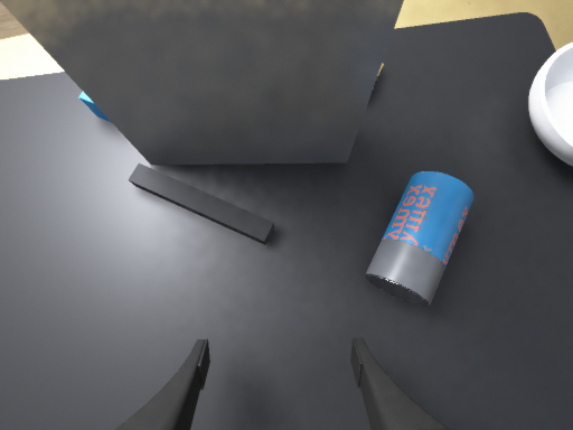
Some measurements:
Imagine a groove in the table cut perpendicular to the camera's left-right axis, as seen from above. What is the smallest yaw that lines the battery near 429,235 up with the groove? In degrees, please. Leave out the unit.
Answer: 31
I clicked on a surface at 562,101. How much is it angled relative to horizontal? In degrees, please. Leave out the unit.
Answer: 0
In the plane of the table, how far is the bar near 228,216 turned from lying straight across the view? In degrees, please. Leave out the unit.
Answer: 25
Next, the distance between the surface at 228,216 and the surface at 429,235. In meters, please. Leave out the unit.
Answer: 0.103
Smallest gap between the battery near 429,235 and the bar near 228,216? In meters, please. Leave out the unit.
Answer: 0.055
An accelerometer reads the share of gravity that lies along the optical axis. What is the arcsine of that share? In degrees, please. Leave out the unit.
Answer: 73
